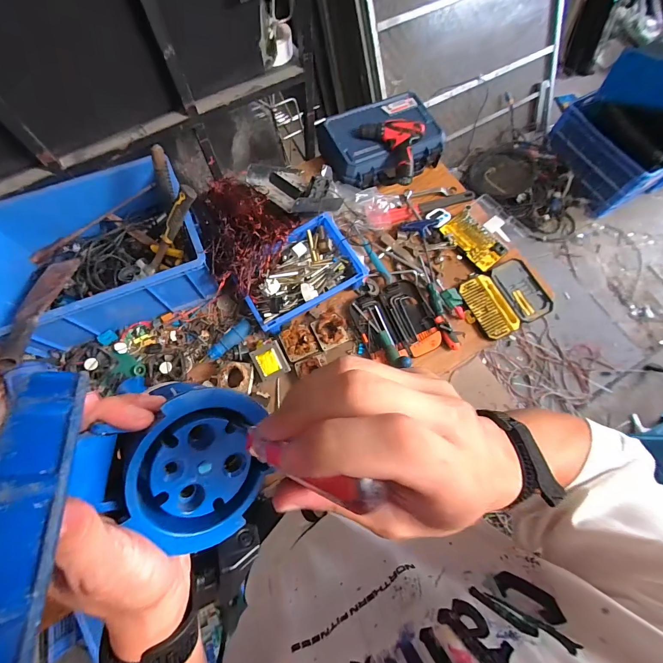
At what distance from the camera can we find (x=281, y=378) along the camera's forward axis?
858 mm

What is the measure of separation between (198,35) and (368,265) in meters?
0.694

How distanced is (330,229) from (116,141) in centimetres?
60.7

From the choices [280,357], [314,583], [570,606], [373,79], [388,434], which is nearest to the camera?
[388,434]

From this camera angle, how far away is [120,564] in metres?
0.147

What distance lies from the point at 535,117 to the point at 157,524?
116.84 inches

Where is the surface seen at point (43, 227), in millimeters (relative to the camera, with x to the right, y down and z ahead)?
(-793, -288, 906)

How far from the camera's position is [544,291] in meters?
0.974

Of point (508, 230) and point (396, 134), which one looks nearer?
point (396, 134)

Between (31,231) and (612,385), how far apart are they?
2591mm

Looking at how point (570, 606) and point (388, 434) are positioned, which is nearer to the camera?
point (388, 434)

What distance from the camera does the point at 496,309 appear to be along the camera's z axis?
37.62 inches

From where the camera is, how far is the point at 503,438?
21.1cm

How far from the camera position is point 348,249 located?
2.895 ft

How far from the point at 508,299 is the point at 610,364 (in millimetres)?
1410

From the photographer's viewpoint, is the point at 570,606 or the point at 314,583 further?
the point at 314,583

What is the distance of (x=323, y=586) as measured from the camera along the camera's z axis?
0.345m

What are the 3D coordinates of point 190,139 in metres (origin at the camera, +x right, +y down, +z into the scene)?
(-0.519, -0.709, 1.210)

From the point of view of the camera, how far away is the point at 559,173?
6.575 feet

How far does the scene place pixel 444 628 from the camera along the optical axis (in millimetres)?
228

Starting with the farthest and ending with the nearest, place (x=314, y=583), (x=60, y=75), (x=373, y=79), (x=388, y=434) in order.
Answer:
(x=373, y=79)
(x=60, y=75)
(x=314, y=583)
(x=388, y=434)

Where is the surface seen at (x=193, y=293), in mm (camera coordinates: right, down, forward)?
(-358, -99, 850)

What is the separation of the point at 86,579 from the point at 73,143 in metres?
1.327
